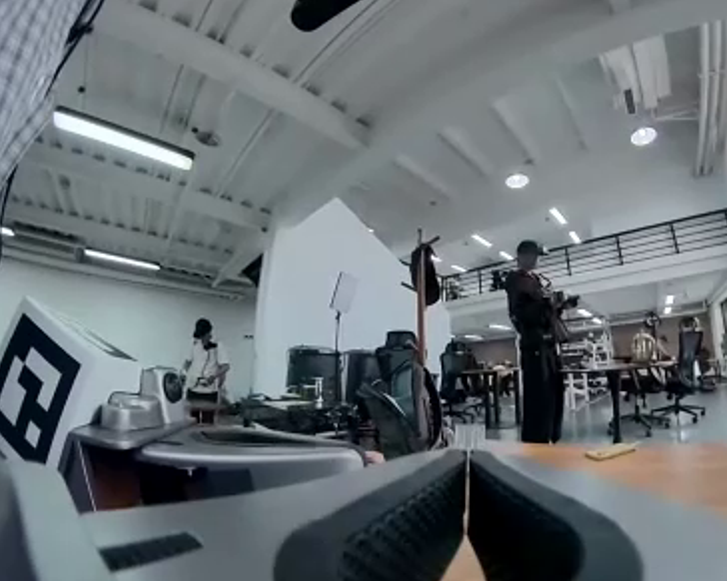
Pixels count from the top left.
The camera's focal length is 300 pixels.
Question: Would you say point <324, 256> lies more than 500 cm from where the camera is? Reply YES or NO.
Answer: NO

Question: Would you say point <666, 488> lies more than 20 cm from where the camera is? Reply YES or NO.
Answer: YES

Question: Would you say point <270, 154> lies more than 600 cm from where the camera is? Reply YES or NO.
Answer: NO

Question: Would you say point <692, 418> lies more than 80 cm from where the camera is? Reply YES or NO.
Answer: YES

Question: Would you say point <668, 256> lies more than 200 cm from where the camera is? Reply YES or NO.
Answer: YES

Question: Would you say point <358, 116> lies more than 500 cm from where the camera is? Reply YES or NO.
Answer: NO

